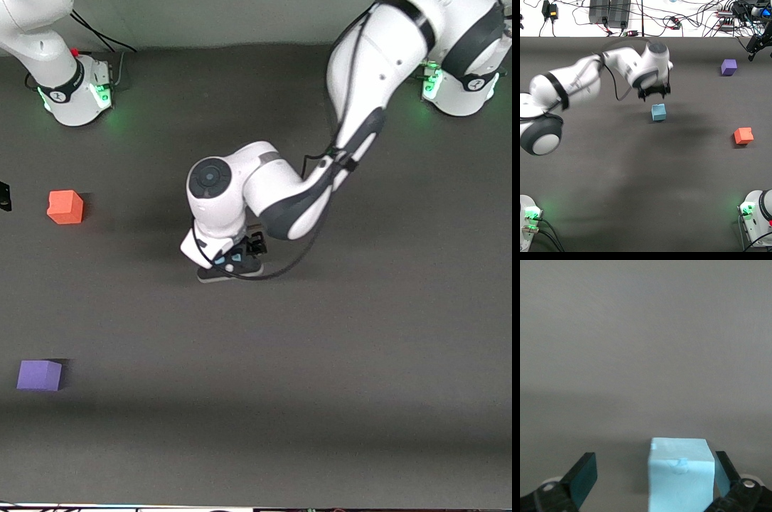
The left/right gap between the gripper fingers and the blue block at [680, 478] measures 2.1 cm to the right.
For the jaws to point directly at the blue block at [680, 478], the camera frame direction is down.
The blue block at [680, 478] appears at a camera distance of 18.4 cm.
